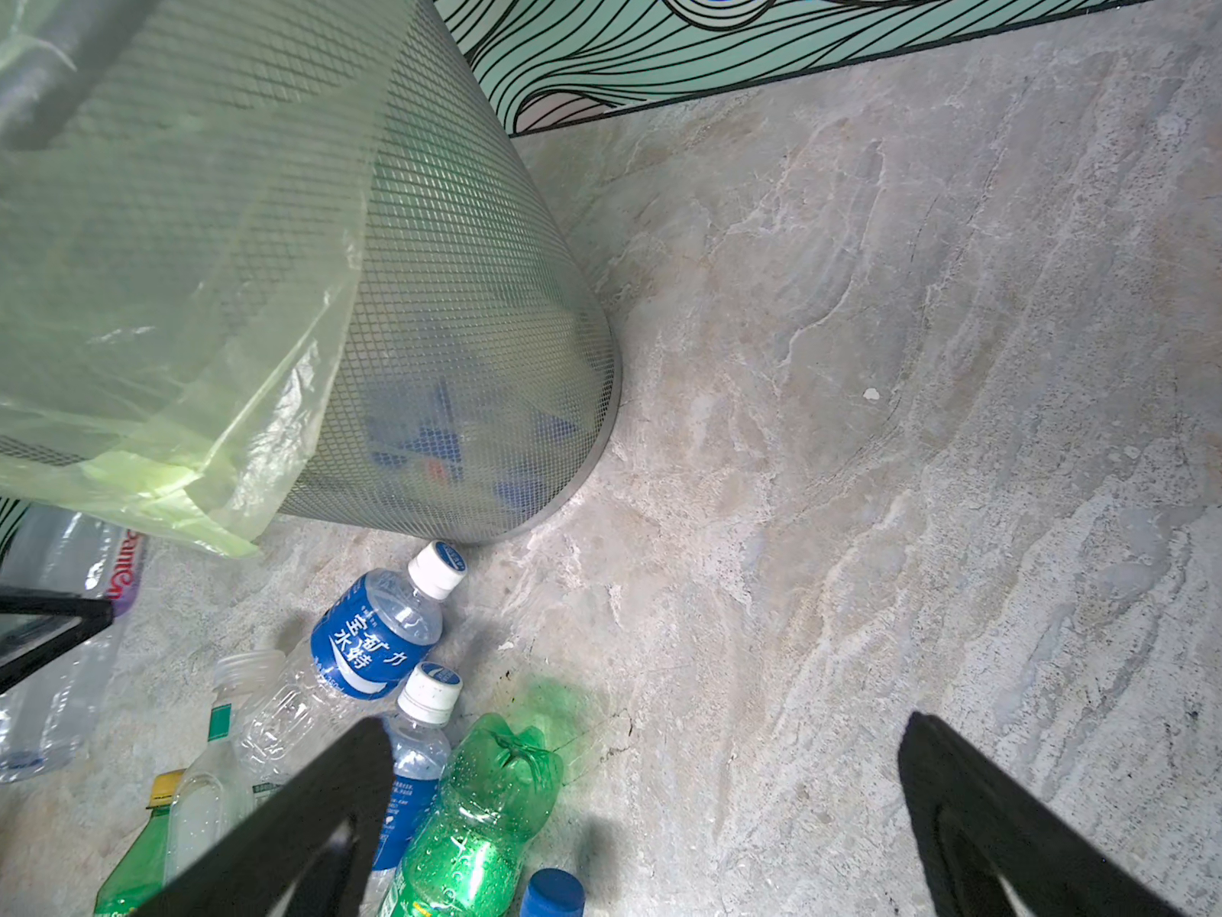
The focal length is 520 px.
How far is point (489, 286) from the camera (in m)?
0.221
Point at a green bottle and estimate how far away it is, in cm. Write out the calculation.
Location: (502, 778)
Edge pixels: (433, 810), (522, 850)
Size in the image = √((522 − 433)² + (850 − 810)²) = 98 px
True size ≈ 4.9 cm
Depth = focal length × true size ÷ size in the image = 520 × 4.9 ÷ 98 = 26.0 cm
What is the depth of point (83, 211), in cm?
10.6
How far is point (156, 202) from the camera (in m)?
0.115
